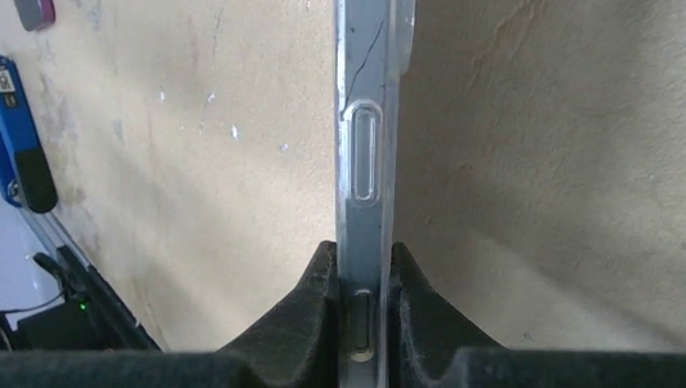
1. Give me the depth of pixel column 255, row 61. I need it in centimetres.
22.1 centimetres.
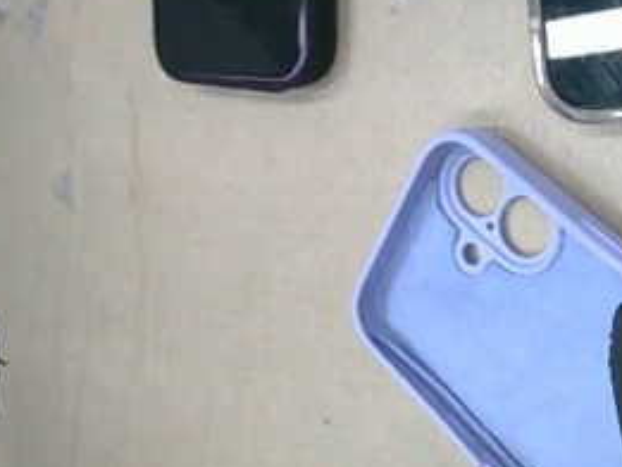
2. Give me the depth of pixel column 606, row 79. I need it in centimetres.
24.2 centimetres.
